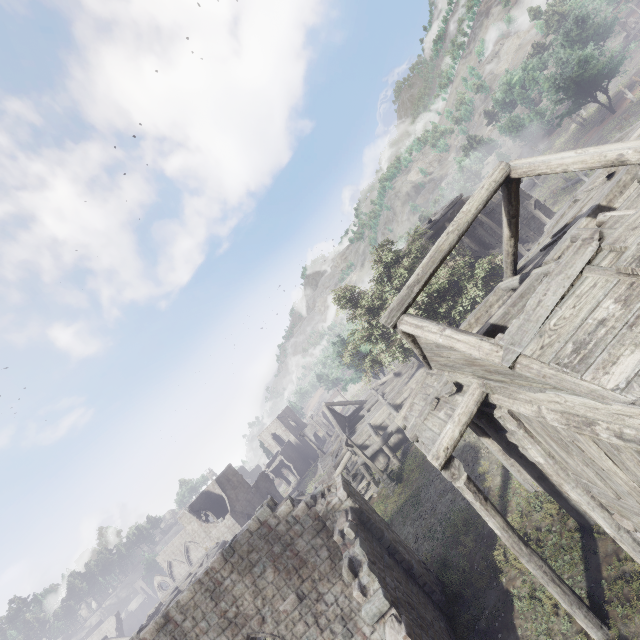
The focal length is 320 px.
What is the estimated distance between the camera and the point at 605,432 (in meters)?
4.54

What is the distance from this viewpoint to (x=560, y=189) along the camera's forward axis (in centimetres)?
3944

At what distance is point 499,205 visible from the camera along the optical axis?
28.4 meters

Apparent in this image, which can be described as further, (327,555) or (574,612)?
(327,555)

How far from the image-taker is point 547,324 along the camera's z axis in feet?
17.3

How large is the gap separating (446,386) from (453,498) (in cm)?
959

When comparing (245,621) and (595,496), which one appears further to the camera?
(245,621)

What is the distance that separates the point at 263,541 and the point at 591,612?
32.0ft

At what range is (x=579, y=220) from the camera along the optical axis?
1038 centimetres

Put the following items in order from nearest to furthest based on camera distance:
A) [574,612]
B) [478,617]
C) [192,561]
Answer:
[574,612] < [478,617] < [192,561]

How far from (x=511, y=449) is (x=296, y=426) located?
59.7 metres

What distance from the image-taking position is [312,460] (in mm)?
59500

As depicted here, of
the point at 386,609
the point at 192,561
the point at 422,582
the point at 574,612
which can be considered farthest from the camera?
the point at 192,561

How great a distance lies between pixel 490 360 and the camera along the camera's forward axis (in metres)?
5.83

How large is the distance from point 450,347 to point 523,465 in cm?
590

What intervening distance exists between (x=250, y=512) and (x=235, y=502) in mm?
2379

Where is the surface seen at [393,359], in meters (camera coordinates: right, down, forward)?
(5.46, 2.93, 23.77)

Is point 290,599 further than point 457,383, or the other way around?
point 290,599

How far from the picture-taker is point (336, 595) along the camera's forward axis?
38.6ft

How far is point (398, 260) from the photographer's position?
20.7 metres

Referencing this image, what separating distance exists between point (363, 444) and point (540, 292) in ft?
74.6

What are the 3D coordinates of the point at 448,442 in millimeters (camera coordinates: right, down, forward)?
(3178, 3030, 7914)

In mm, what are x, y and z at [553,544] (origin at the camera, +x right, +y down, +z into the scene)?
(7268, 6988, 9961)
